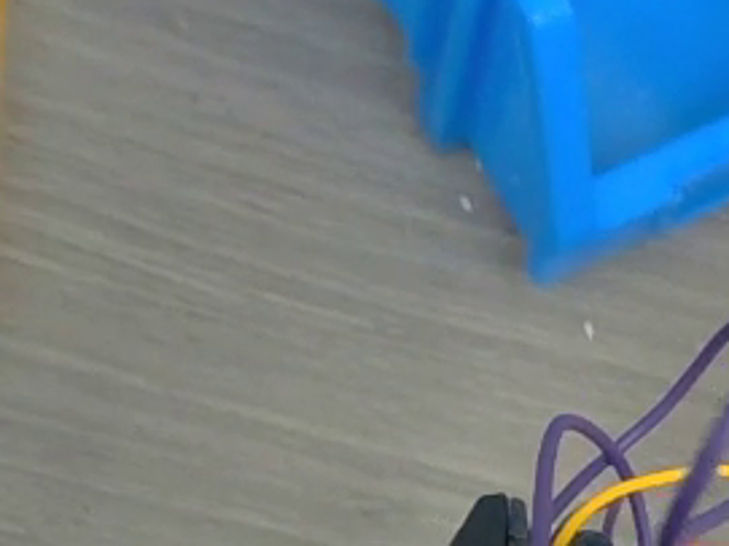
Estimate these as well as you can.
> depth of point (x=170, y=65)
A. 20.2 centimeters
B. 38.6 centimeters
B
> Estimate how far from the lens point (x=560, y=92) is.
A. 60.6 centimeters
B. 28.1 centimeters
B
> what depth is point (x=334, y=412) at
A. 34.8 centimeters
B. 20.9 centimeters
A
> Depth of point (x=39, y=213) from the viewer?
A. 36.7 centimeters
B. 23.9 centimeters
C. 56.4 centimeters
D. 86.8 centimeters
A
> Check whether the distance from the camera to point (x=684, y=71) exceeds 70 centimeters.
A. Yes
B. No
B
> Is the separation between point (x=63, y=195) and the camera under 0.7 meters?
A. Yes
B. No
A
